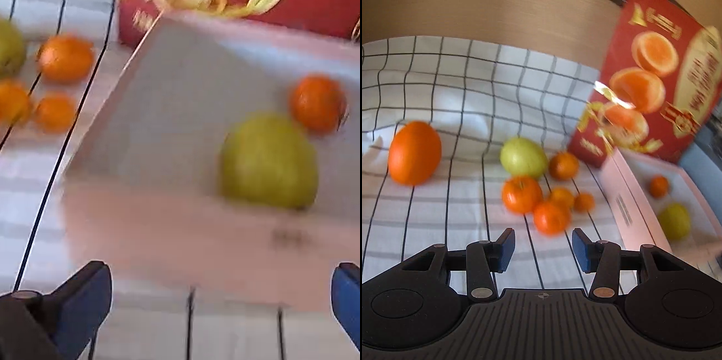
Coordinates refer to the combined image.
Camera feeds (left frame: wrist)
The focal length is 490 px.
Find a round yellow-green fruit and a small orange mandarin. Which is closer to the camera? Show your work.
Round yellow-green fruit: pixel (267, 161), depth ≈ 26.7 cm
Small orange mandarin: pixel (318, 102), depth ≈ 35.7 cm
Comparison: 26.7 < 35.7
Answer: round yellow-green fruit
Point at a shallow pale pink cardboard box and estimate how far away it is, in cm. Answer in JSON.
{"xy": [253, 245], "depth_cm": 22.3}
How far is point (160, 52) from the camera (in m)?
0.365
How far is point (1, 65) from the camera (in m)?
0.362
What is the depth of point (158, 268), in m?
0.244
